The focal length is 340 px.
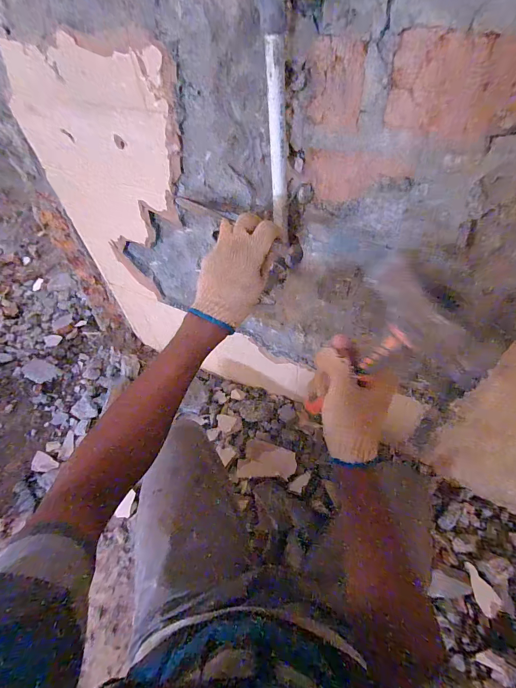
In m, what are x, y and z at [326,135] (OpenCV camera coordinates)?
(0.091, -0.279, 0.452)

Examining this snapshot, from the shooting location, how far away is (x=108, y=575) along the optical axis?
792 mm

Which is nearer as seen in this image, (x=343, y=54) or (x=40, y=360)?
(x=343, y=54)

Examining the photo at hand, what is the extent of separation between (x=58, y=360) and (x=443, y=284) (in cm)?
115.7

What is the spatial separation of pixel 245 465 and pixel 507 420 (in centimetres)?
59.3

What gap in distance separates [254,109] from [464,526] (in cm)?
94.2

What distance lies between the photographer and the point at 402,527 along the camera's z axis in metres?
0.79

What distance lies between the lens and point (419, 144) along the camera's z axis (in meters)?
0.41

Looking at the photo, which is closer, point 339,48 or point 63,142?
point 339,48

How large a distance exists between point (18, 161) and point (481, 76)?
866mm

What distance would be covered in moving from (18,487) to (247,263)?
99.4 cm

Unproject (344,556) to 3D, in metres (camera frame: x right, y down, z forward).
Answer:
(0.195, 0.478, 0.760)

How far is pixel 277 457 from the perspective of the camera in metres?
0.87

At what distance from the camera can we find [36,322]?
4.090 ft

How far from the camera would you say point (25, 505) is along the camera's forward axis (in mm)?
950

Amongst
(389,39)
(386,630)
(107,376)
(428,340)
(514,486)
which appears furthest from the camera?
(107,376)

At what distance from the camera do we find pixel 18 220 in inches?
66.90

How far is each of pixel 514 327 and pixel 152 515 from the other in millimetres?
650

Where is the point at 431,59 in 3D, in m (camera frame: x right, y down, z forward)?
(0.180, -0.297, 0.352)

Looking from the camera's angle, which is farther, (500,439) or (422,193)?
(500,439)

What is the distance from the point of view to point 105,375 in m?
1.11

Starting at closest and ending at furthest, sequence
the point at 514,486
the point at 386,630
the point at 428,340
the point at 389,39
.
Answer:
the point at 389,39 → the point at 428,340 → the point at 386,630 → the point at 514,486

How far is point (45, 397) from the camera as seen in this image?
1.08 m
